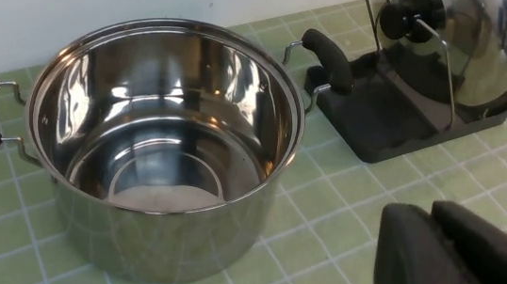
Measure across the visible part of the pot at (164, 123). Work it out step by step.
Physical size ≈ 24.5 cm
Opposite edges: (66, 47), (258, 234)
Apparent size = sqrt((258 - 66)^2 + (234 - 47)^2) = 268 px
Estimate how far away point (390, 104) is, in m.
0.696
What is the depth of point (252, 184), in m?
0.566
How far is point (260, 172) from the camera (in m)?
0.565
